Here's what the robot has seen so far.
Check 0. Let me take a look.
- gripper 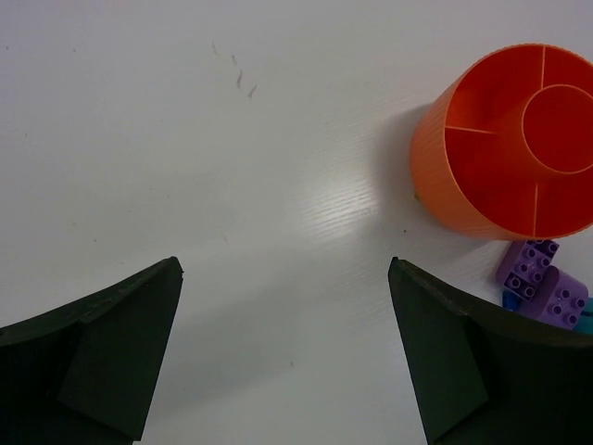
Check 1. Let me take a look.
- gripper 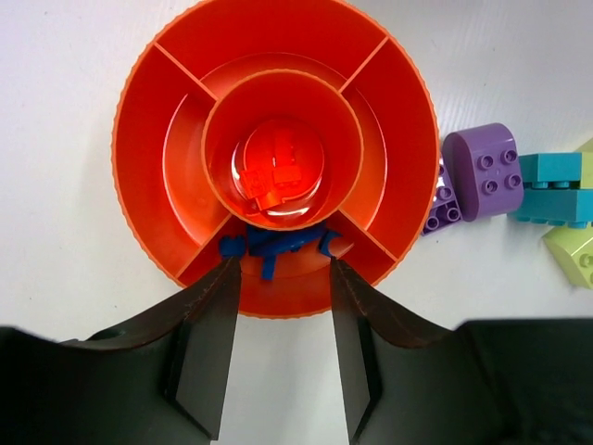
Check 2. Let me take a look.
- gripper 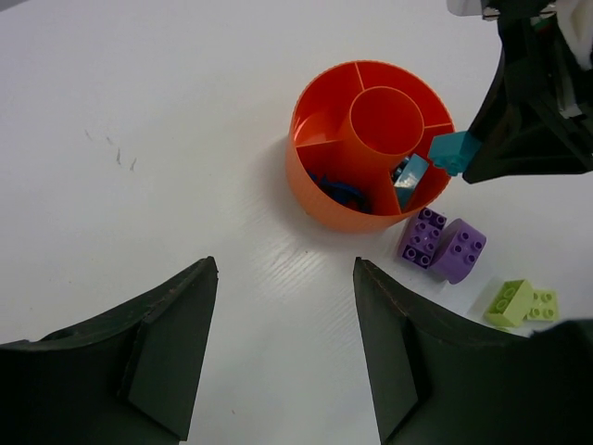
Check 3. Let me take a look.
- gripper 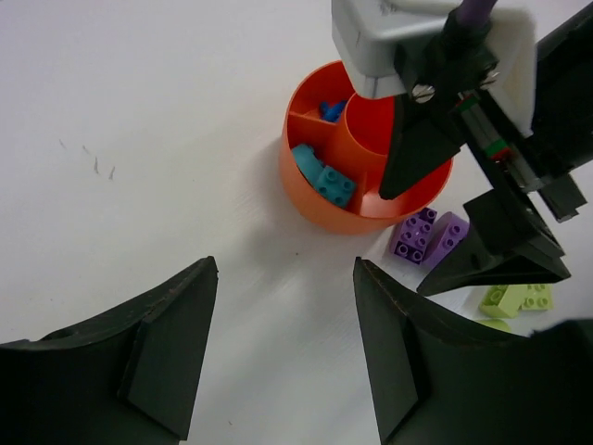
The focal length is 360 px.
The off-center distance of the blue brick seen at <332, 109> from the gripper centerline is 41 mm right.
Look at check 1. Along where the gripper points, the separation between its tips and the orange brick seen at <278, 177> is 72 mm.
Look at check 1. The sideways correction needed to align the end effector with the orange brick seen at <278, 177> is 5 mm left.
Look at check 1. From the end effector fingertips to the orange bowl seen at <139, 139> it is 95 mm.
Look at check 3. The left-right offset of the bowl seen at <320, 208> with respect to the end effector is 25 mm right.
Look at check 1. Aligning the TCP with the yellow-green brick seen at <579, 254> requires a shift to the right.
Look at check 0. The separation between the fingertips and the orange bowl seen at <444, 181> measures 182 mm.
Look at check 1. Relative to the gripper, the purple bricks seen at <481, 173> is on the right.
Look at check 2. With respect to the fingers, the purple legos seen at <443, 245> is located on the right.
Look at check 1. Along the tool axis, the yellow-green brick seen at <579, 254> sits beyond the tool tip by 68 mm.
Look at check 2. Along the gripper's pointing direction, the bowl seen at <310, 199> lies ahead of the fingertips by 141 mm.
